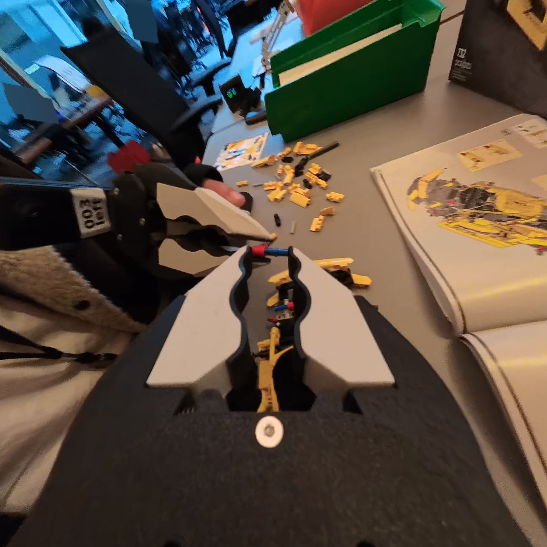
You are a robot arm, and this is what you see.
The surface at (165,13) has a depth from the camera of 3.525 meters.
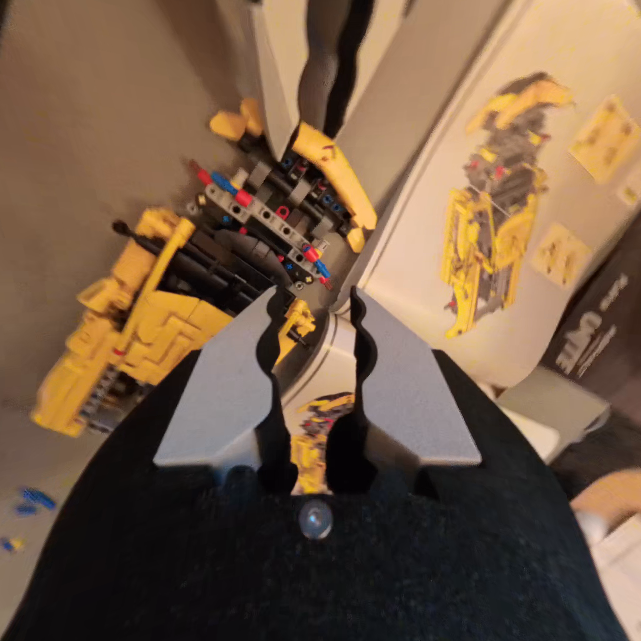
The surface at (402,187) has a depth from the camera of 0.201 meters.
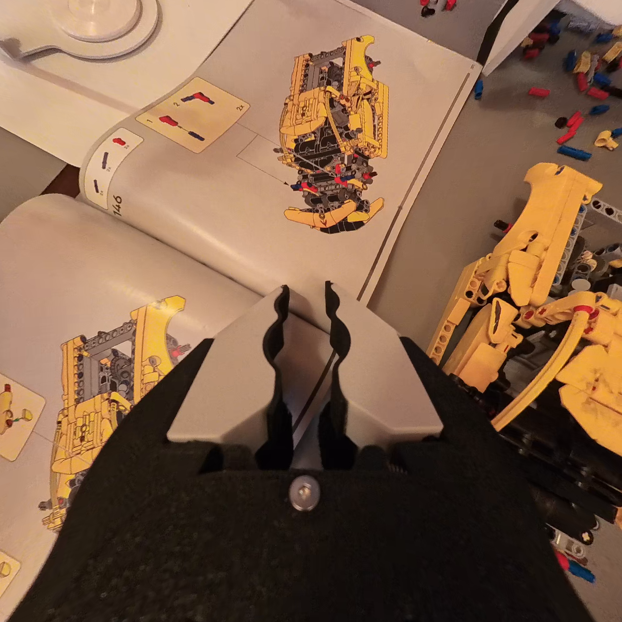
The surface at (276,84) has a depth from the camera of 0.202 meters.
